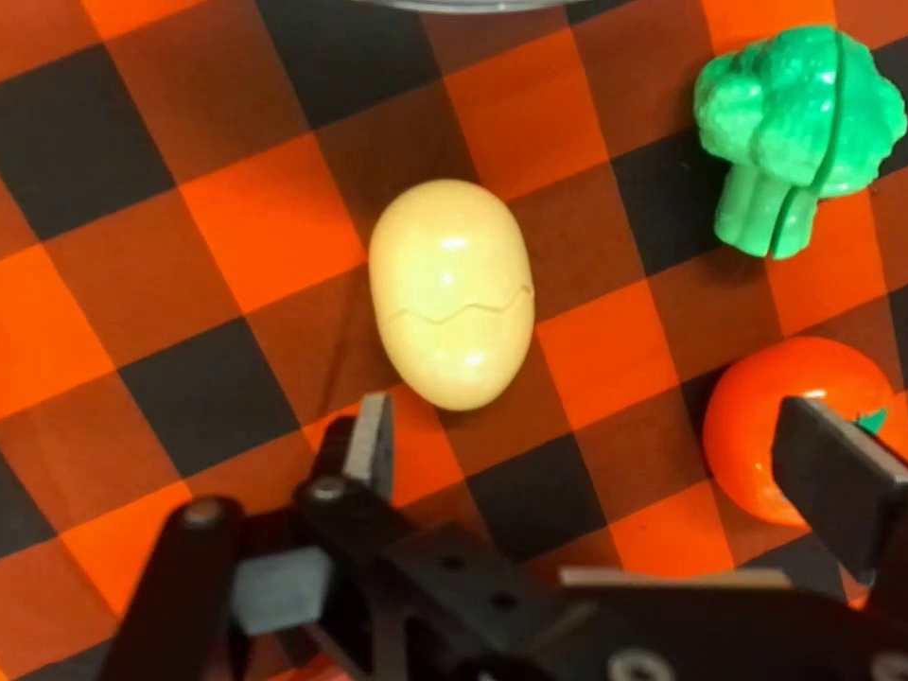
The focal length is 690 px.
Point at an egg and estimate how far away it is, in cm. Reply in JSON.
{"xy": [454, 293], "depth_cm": 17.0}
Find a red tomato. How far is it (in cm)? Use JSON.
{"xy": [738, 436], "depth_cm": 21.2}
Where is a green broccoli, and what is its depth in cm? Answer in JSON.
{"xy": [790, 133], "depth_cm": 17.1}
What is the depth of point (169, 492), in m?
0.217
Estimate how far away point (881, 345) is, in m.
0.247
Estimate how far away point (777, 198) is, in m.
0.194
